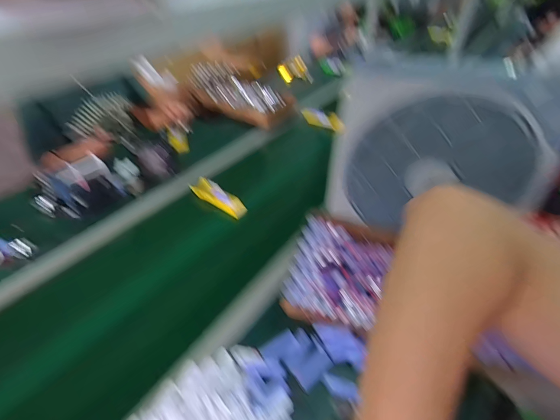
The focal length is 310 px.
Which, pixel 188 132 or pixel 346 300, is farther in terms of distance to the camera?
pixel 188 132

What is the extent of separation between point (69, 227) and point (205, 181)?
0.39 metres

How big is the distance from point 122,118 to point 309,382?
1133mm

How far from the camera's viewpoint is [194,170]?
1083mm

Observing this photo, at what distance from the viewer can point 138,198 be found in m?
0.96

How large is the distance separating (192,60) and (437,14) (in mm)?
1733

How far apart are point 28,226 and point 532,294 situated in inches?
41.66

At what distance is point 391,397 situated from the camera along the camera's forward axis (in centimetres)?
21.1

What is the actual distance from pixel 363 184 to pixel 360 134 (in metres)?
0.11

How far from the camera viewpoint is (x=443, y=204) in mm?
257

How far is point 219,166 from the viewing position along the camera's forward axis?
110.8cm

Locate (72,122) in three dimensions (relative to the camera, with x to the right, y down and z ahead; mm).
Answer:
(-707, -302, 1048)

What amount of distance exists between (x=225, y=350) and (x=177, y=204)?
49.1 cm

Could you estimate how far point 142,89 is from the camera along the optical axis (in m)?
1.26

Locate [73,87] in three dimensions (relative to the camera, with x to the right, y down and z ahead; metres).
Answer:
(-0.679, -0.405, 1.007)

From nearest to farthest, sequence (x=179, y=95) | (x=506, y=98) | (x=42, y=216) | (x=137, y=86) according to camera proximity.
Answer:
(x=506, y=98), (x=42, y=216), (x=137, y=86), (x=179, y=95)

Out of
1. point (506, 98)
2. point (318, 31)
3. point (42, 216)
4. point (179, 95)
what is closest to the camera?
point (506, 98)

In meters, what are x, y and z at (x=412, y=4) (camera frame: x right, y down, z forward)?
(0.983, -1.527, 2.252)

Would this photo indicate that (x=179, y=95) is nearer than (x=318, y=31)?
Yes

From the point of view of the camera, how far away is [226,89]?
4.531 ft

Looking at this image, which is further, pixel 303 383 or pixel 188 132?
pixel 188 132

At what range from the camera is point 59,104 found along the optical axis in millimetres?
1001

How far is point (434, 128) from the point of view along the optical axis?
20.50 inches
